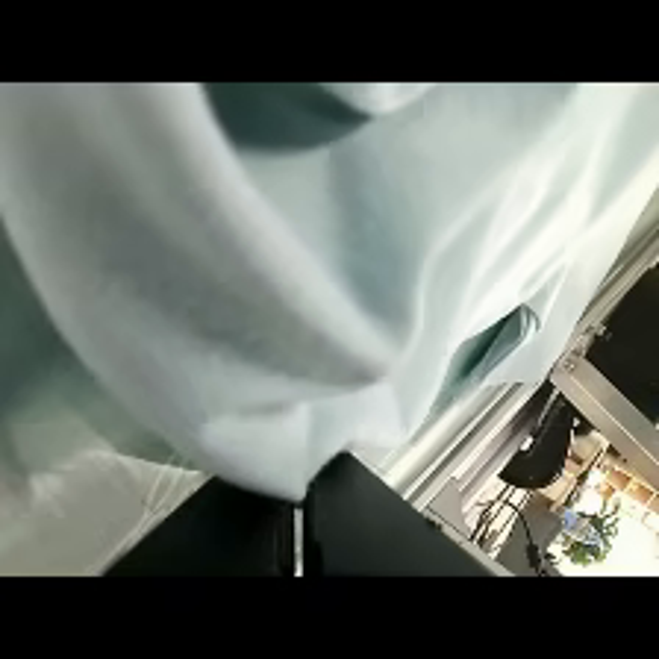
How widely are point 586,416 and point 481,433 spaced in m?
0.100

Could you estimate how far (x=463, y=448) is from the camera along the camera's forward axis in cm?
42.7

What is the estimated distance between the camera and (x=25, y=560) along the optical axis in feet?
0.511

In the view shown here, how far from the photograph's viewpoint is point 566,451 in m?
0.595

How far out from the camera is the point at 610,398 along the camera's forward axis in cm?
49.4

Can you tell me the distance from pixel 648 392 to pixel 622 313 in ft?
0.203

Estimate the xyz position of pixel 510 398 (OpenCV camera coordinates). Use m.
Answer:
(0.131, 0.037, 0.456)

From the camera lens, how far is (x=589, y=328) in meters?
0.502

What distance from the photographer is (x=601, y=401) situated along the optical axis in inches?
19.19

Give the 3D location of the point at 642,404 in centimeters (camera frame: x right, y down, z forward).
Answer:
(24.6, 4.7, 51.8)

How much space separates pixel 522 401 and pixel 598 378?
0.071m

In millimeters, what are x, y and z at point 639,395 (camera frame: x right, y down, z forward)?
(245, 41, 520)

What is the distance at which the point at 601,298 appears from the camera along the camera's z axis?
1.651ft

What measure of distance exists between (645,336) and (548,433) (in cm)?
11.0

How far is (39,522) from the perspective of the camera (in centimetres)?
15.2

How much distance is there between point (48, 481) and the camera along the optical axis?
14.6 cm
